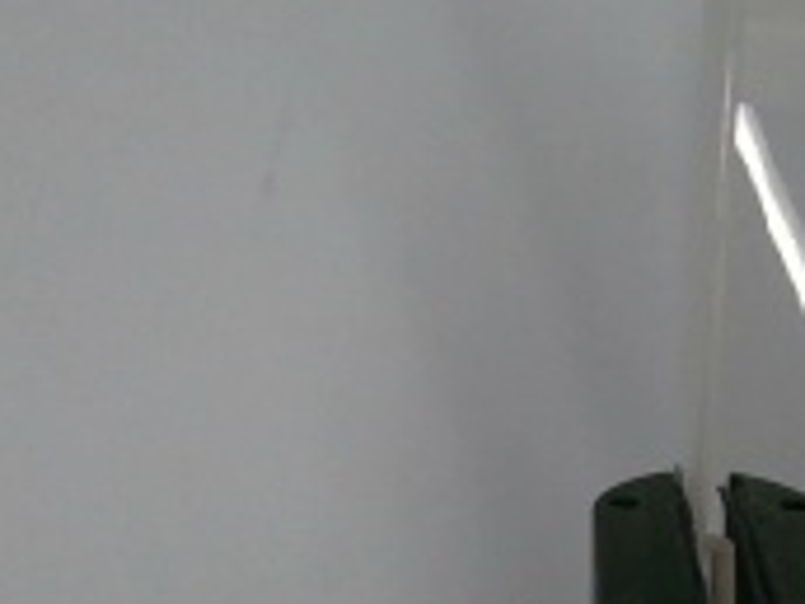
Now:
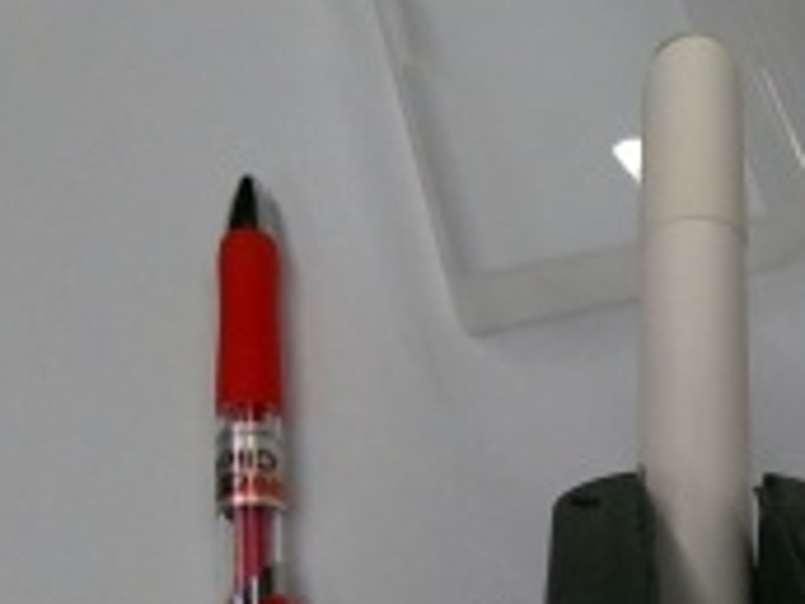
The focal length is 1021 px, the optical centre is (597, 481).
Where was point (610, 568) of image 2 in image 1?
on the gripper
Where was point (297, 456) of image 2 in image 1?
out of view
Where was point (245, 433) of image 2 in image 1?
out of view
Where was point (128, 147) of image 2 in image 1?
out of view
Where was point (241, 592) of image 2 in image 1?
out of view
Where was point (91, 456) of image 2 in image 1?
out of view
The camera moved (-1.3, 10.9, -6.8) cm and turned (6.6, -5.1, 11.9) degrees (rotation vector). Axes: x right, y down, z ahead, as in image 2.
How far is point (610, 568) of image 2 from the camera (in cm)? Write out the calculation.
In image 1: it moves with the camera, so can't triangulate
Depth by eye ≈ 8.1 cm
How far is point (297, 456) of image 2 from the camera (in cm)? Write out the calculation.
In image 1: out of view, so can't triangulate
Depth by eye ≈ 18.8 cm
